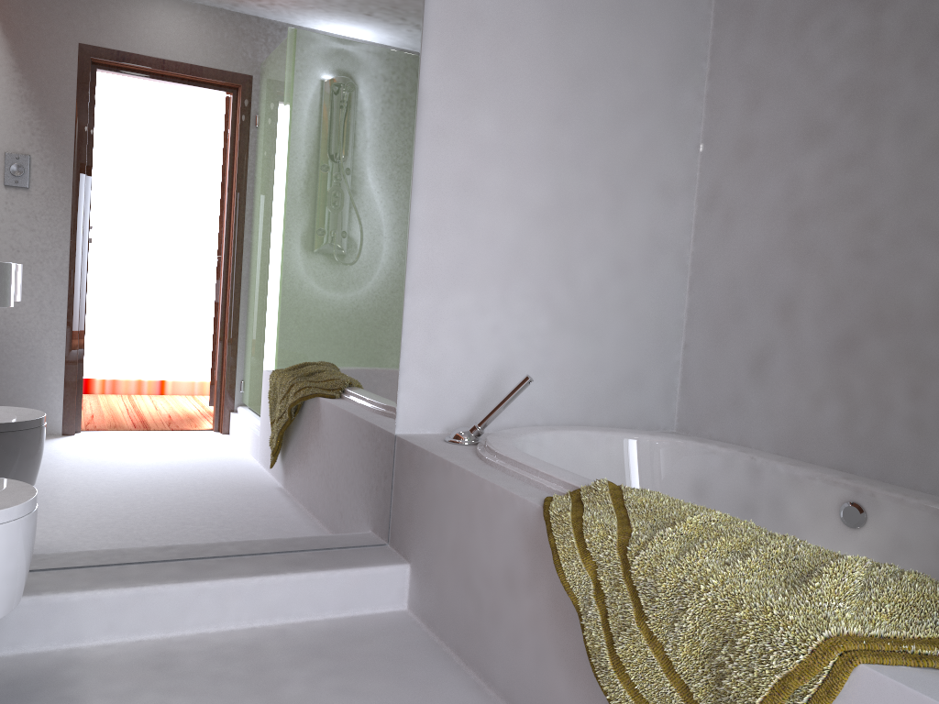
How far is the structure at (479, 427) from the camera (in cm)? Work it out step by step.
Edges: (449, 442), (532, 378)
Actual size ≈ 29.8 cm
Size in pixels = √((532 − 449)² + (442 − 378)²) = 105 px
Focal length ≈ 810 px
Distance = focal length × actual size / size in pixels = 810 × 29.8 / 105 = 229.9 cm
